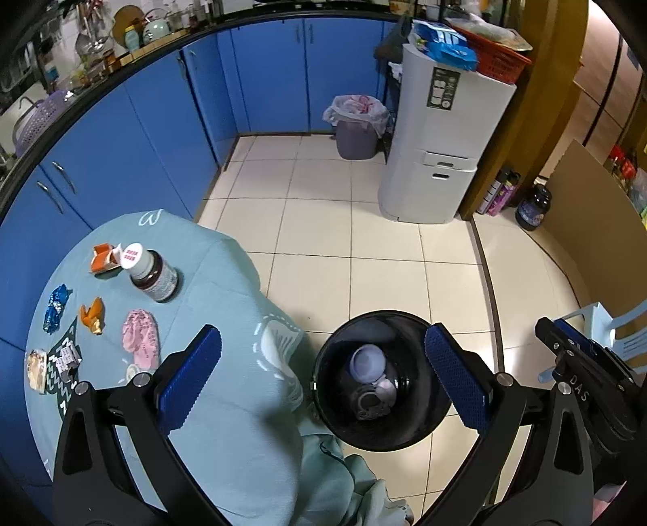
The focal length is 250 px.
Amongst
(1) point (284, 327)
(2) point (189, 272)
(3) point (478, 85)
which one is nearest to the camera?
(2) point (189, 272)

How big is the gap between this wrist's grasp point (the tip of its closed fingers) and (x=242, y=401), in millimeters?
128

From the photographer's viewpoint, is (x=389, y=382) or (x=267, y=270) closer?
(x=389, y=382)

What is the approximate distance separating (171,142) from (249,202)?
46.9 cm

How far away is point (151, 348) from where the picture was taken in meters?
0.198

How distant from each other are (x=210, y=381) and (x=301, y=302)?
677 millimetres

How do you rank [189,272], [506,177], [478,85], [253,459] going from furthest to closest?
[506,177] → [478,85] → [189,272] → [253,459]

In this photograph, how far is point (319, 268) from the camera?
938mm

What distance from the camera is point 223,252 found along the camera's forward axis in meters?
0.271

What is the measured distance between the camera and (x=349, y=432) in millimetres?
348

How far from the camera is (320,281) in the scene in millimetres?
912

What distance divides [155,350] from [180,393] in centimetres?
19.0

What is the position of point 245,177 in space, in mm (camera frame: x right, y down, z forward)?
(-403, -430, 1209)

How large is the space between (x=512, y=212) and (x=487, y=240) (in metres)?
0.339

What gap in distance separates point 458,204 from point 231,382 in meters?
1.053

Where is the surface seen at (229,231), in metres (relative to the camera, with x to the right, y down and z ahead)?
(-0.406, -0.126, 1.033)

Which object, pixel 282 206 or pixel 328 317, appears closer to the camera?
pixel 328 317

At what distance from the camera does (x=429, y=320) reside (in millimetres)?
823

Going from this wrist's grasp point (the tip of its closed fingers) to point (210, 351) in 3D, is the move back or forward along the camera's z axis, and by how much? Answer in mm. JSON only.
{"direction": "back", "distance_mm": 37}

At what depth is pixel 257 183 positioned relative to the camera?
46.68 inches

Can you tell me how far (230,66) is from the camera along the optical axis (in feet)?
3.167

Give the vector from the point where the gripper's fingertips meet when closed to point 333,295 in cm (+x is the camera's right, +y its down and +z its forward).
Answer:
(3.9, 8.9, 75.4)

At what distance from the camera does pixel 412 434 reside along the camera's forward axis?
1.004 feet

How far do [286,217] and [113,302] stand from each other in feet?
2.863

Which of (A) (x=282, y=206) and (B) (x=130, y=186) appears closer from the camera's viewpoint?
(B) (x=130, y=186)

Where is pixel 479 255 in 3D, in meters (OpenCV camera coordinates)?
(0.698, -0.022, 0.951)

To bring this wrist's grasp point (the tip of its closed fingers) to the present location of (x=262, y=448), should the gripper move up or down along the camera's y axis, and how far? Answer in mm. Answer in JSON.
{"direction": "down", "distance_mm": 127}
